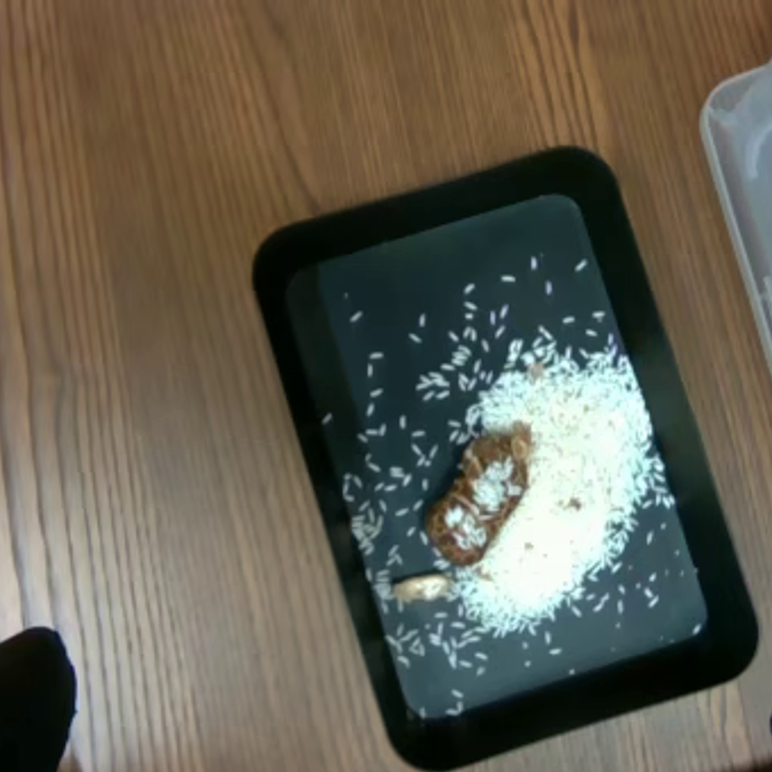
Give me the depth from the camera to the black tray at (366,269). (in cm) 39.6 centimeters from the camera.
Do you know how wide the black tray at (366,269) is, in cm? The black tray at (366,269): about 20.0 centimeters.
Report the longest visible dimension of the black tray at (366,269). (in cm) 28.7 centimeters or so.
